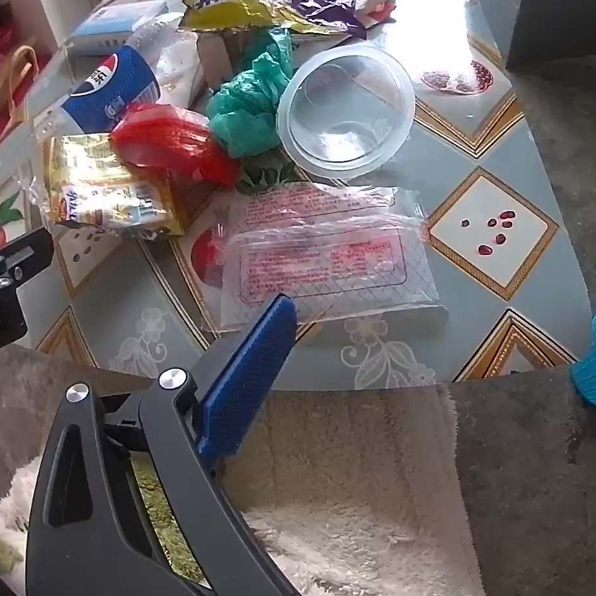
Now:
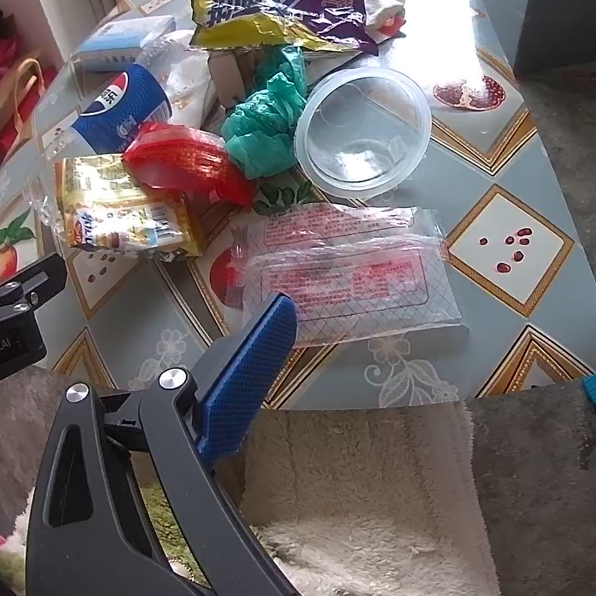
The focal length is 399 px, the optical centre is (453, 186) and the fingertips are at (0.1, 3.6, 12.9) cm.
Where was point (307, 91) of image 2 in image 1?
[293, 71]
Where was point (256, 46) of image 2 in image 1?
[244, 28]
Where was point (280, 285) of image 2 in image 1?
[259, 263]
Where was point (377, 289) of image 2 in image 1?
[355, 269]
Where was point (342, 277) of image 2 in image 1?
[321, 256]
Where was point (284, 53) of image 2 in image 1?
[271, 35]
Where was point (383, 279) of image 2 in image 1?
[362, 258]
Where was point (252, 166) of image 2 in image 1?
[235, 145]
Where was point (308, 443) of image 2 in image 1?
[288, 427]
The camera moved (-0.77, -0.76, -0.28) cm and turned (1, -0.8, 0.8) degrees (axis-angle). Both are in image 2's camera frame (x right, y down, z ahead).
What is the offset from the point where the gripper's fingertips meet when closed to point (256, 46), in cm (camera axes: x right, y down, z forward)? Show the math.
Same point in image 1: (244, 28)
Lens distortion: too large to triangulate
Depth by eye ≈ 27.6 cm
Right of the camera ≈ -15.7 cm
Down from the camera ≈ -11.1 cm
Offset = (right, down, depth) - fingertips = (-15.7, -11.1, 27.6) - (0.1, 3.6, 12.9) = (-15.8, -14.7, 14.7) cm
Between the fingers? no
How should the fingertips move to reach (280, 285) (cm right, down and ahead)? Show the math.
Same point in image 1: (259, 263)
Lens distortion: too large to triangulate
Depth by eye ≈ 20.7 cm
Right of the camera ≈ -9.8 cm
Down from the camera ≈ 5.6 cm
Offset = (right, down, depth) - fingertips = (-9.8, 5.6, 20.7) - (0.1, 3.6, 12.9) = (-9.9, 2.0, 7.8) cm
Between the fingers? no
